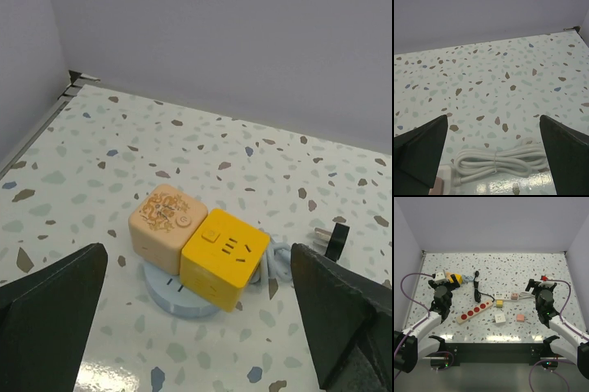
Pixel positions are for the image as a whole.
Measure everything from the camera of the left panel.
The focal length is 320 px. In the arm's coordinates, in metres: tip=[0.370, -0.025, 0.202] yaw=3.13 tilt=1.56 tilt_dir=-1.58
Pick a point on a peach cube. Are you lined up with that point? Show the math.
Peach cube: pixel (165, 224)
Where the gripper would land if lowered straight down: (179, 360)
Offset right in the picture ≈ -0.022 m
Offset up in the picture ≈ 0.086 m
Picture right, in the arm's axes = (cos(yaw), sin(yaw)) = (cos(3.13), sin(3.13)) = (-1.000, 0.012)
Picture up, in the arm's axes = (-sin(yaw), cos(yaw)) = (-0.012, -1.000)
Move = offset right × picture right + offset up × picture up = -0.022 × (-1.000, 0.012) + 0.086 × (-0.012, -1.000) = (0.021, -0.086) m
New position = tip + move = (0.370, -0.025) + (0.021, -0.086) = (0.391, -0.111) m
Length of the move = √(0.021² + (-0.086)²) = 0.089 m
Lined up (within 0.02 m)? 0.089 ≥ 0.02, so no
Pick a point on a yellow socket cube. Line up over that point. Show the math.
Yellow socket cube: pixel (222, 257)
Where the gripper would land if lowered straight down: (179, 360)
Offset right in the picture ≈ 0.027 m
Offset up in the picture ≈ 0.056 m
Picture right, in the arm's axes = (cos(yaw), sin(yaw)) = (cos(3.13), sin(3.13)) = (-1.000, 0.012)
Picture up, in the arm's axes = (-sin(yaw), cos(yaw)) = (-0.012, -1.000)
Move = offset right × picture right + offset up × picture up = 0.027 × (-1.000, 0.012) + 0.056 × (-0.012, -1.000) = (-0.028, -0.056) m
New position = tip + move = (0.370, -0.025) + (-0.028, -0.056) = (0.342, -0.081) m
Length of the move = √((-0.028)² + (-0.056)²) = 0.063 m
Lined up to begin with (within 0.02 m)? 0.063 ≥ 0.02, so no
